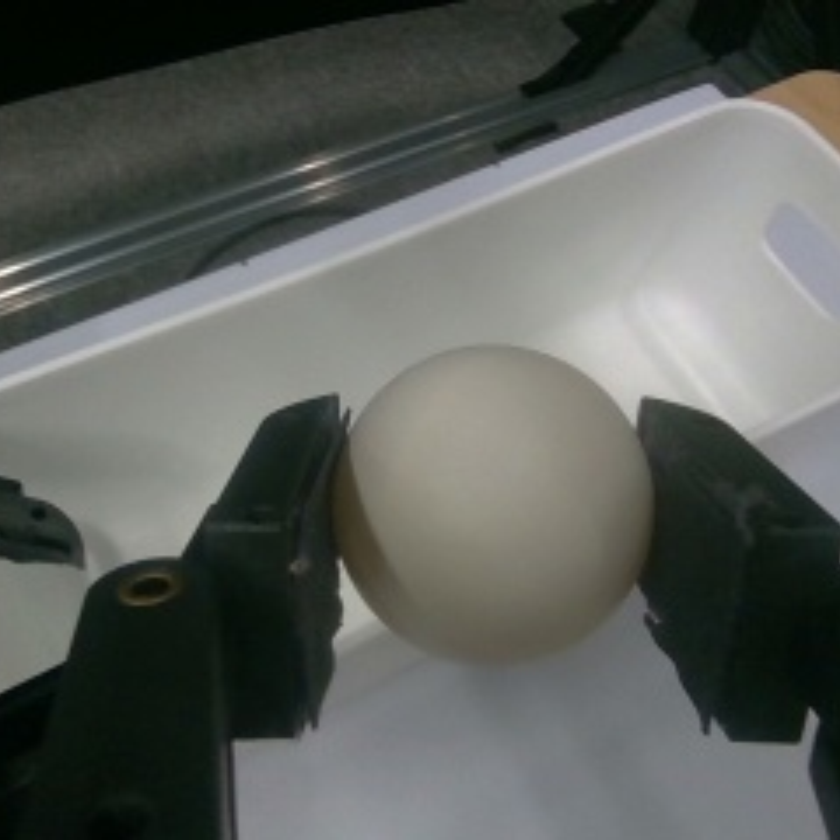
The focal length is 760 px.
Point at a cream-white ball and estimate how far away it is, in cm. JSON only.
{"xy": [495, 498], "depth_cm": 8.4}
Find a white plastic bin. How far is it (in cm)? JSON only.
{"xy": [722, 211], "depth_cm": 26.4}
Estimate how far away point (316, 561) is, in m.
0.084
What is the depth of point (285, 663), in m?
0.077
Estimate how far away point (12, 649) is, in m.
0.206
